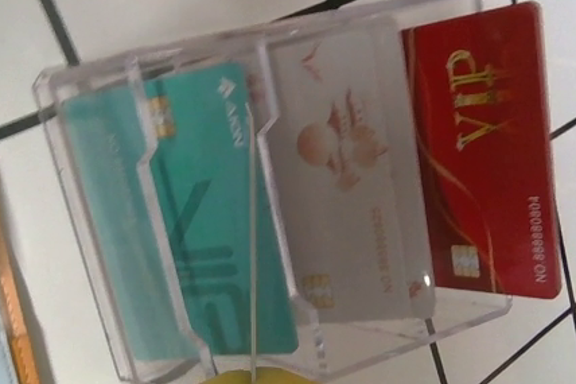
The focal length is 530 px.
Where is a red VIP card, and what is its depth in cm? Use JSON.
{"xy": [475, 66], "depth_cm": 15.1}
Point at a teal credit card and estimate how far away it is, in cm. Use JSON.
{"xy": [199, 163], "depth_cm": 14.7}
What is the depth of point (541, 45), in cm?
13.9
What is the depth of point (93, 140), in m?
0.15
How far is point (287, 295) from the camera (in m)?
0.15
